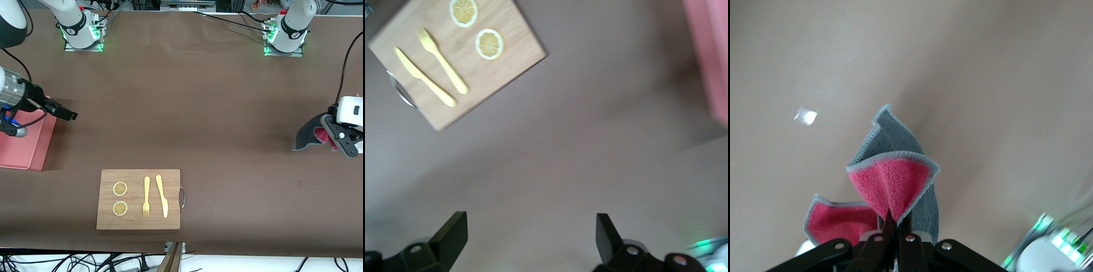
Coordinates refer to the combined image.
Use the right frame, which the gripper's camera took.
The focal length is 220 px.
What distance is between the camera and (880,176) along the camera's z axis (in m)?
0.150

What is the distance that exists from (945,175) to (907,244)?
413 millimetres

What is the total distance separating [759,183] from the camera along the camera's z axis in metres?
0.434

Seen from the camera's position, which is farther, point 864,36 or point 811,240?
point 864,36

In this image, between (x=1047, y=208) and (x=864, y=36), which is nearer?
(x=864, y=36)

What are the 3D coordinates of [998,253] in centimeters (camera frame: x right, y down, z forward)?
(23.8, 31.9, 60.4)

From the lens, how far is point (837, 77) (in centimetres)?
42.0

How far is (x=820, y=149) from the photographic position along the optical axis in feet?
1.457

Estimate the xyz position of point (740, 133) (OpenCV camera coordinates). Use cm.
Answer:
(-32.3, -0.9, 40.8)

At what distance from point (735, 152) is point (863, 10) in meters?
0.361

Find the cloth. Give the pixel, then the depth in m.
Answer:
[900,170], 0.147 m

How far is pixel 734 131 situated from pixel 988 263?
1.585 ft

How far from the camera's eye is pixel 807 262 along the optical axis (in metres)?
0.096

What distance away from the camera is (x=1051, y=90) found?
20.50 inches

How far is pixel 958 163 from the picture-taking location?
1.686ft

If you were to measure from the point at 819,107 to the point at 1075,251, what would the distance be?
0.721 meters

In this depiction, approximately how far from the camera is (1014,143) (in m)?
0.534
